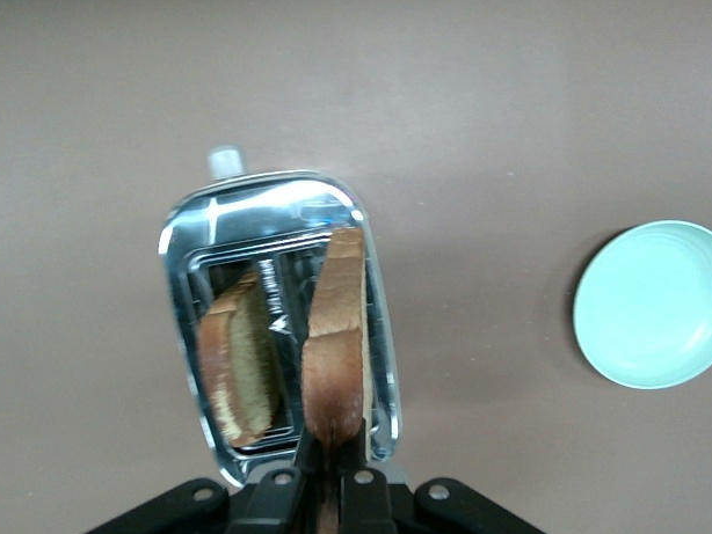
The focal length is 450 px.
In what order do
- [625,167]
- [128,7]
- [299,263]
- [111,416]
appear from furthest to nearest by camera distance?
[111,416]
[625,167]
[128,7]
[299,263]

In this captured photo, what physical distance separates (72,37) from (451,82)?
0.397 metres

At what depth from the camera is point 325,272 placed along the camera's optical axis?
0.175m

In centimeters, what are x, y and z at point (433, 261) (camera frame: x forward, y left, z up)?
(51.3, -8.8, 0.7)

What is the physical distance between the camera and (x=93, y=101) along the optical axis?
477 millimetres

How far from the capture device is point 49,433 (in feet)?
1.769

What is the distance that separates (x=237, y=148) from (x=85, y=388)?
1.101 ft

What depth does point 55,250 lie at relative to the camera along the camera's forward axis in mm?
503

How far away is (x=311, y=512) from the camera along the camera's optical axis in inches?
4.99

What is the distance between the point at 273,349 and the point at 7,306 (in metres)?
0.374

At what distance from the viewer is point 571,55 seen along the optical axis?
47.7 centimetres

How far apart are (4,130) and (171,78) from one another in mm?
187

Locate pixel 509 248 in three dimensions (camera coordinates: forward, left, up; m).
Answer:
(0.511, -0.176, 0.021)

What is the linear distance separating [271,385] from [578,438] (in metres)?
0.420

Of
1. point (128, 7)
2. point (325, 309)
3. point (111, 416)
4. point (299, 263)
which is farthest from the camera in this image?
point (111, 416)

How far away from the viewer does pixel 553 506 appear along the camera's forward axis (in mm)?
568

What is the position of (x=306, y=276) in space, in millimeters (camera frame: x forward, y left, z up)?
(341, 37, -7)

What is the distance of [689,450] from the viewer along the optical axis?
1.831 feet

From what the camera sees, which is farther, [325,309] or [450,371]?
[450,371]

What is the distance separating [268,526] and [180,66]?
493 mm

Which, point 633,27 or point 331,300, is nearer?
point 331,300

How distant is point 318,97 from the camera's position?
1.576 feet

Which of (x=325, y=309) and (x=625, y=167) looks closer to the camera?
(x=325, y=309)
